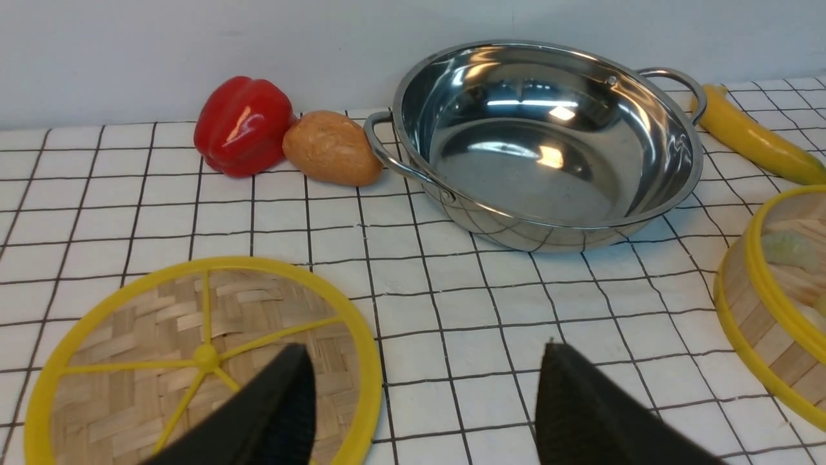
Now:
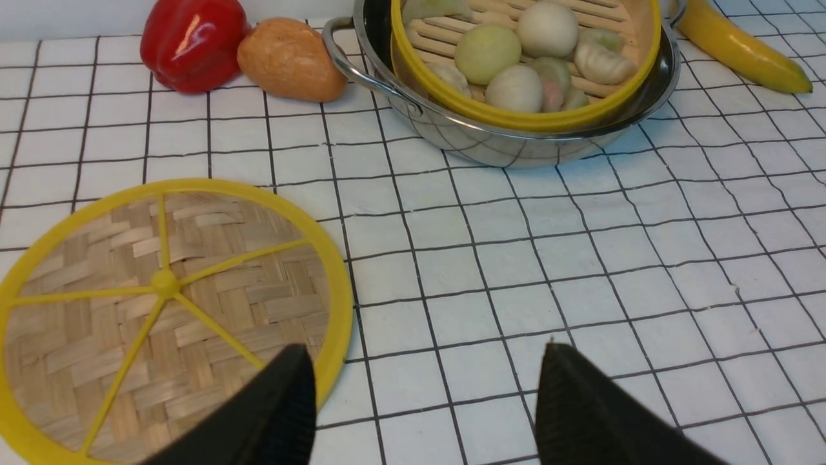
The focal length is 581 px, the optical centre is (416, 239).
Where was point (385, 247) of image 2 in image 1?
[414, 326]
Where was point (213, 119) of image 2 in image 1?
[257, 200]
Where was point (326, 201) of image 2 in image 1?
[359, 280]
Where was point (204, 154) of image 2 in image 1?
[247, 233]
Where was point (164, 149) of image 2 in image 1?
[210, 228]
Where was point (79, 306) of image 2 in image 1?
[124, 377]
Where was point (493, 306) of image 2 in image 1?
[519, 389]
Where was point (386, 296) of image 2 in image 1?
[414, 376]
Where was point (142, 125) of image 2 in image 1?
[191, 205]
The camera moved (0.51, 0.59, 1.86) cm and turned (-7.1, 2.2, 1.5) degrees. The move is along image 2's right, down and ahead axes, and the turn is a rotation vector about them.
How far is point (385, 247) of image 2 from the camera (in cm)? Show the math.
In image 1: (414, 326)
Lens distortion: small
With the camera's turn undone = (414, 326) rotated by (7.1, -2.2, -1.5) degrees = (393, 254)
Shift in x = 393 − 385 = 8 px, too small to triangulate
Estimated depth ≈ 42.8 cm
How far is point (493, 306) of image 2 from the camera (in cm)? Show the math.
In image 1: (519, 389)
Lens distortion: small
With the camera's turn undone = (519, 389) rotated by (7.1, -2.2, -1.5) degrees = (497, 311)
Shift in y = 311 − 306 = 5 px, too small to triangulate
Estimated depth ≈ 40.8 cm
